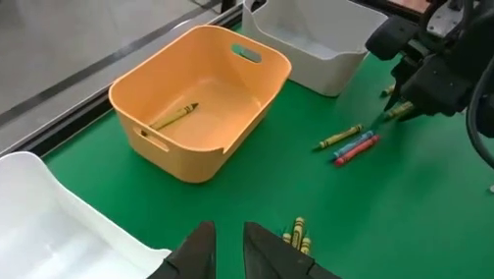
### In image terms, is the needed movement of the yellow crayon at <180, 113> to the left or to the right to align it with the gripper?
right

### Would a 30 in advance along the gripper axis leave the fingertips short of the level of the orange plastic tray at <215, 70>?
no

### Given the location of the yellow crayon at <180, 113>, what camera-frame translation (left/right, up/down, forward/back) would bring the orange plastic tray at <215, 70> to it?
1.9 in to the left, 2.8 in down and 1.4 in back

